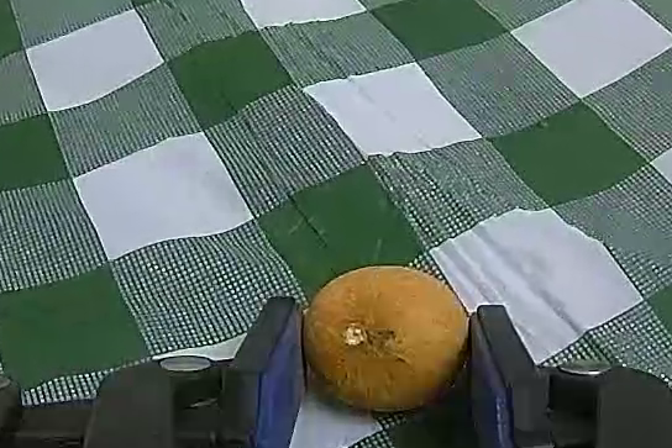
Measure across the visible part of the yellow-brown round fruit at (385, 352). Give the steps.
True size: about 2.2 cm
Edge pixels: (385, 265), (385, 411)
Size in the image = 411 - 265 = 146 px
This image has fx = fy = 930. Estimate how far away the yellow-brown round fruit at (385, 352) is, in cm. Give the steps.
Depth = focal length * true size / size in the image = 930 * 2.2 / 146 = 14.0 cm
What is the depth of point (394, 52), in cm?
22.6
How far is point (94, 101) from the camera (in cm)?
21.1
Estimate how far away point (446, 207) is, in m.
0.186
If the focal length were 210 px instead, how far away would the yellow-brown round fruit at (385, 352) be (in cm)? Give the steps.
Depth = focal length * true size / size in the image = 210 * 2.2 / 146 = 3.2 cm
